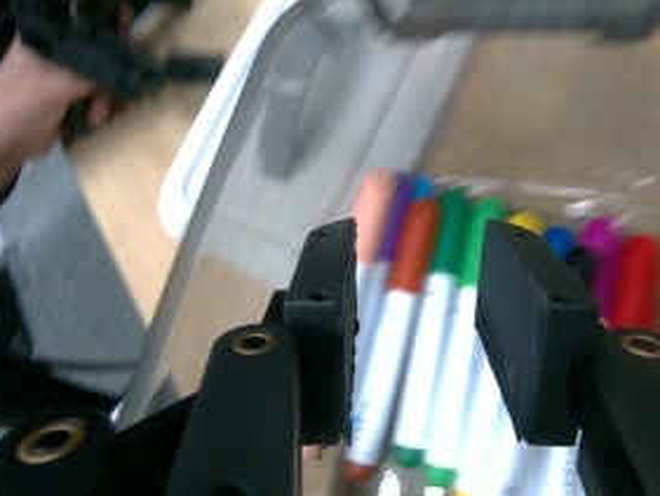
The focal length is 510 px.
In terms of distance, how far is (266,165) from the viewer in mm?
321

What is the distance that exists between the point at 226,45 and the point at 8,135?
0.171 metres

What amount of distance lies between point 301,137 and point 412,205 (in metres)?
0.108

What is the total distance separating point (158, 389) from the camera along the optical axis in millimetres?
170

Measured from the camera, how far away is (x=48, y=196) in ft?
4.988

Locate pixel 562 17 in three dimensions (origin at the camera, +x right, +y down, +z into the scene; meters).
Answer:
(0.076, -0.075, 0.159)

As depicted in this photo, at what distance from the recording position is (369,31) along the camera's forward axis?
19.4 centimetres

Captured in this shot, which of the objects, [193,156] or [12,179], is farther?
[12,179]

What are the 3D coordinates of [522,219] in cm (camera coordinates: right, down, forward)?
(9.3, -1.4, 24.0)

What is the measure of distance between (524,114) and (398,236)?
0.338 ft

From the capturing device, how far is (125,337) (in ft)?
4.008

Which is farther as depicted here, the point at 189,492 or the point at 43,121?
the point at 43,121

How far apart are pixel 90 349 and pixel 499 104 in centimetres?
122.6

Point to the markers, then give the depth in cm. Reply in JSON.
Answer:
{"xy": [405, 349], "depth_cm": 24.1}

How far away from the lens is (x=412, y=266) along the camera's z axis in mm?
243

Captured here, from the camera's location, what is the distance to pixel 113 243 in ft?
1.260

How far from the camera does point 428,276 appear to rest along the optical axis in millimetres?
246

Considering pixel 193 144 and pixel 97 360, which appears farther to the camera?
pixel 97 360
